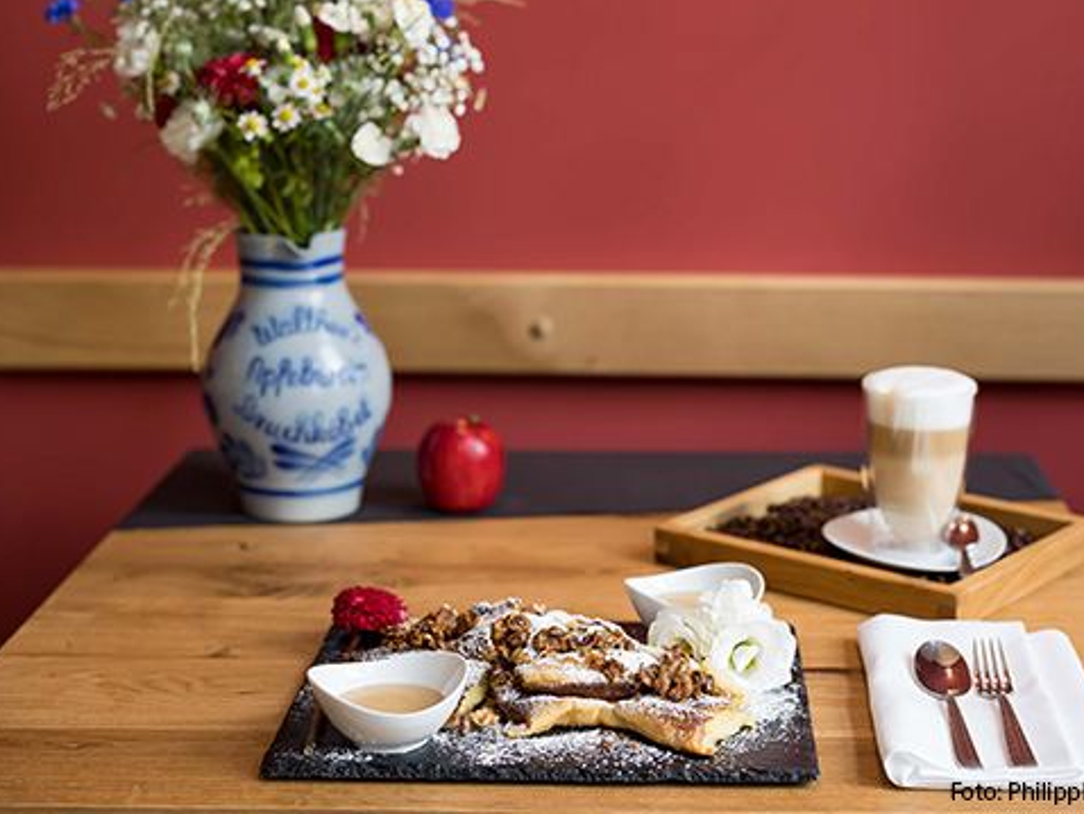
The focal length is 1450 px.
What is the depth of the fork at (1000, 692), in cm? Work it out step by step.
Edges: (981, 637), (1019, 767)
Real size ≈ 11.0 cm
Size in pixels = √((1019 − 981)² + (767 − 637)²) = 135 px
Depth = focal length × real size ÷ size in pixels = 1450 × 11.0 ÷ 135 = 118.1 cm
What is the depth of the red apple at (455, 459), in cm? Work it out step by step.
Edges: (461, 417), (461, 513)
Real size ≈ 11.1 cm
Size in pixels = 513 − 417 = 96 px
Depth = focal length × real size ÷ size in pixels = 1450 × 11.1 ÷ 96 = 167.7 cm
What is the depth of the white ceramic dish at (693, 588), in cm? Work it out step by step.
Edges: (631, 604), (764, 577)
Real size ≈ 12.3 cm
Size in pixels = √((764 − 631)² + (604 − 577)²) = 136 px
Depth = focal length × real size ÷ size in pixels = 1450 × 12.3 ÷ 136 = 131.1 cm
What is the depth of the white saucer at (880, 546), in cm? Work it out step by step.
Edges: (822, 536), (1007, 545)
Real size ≈ 18.8 cm
Size in pixels = √((1007 − 822)² + (545 − 536)²) = 185 px
Depth = focal length × real size ÷ size in pixels = 1450 × 18.8 ÷ 185 = 147.4 cm
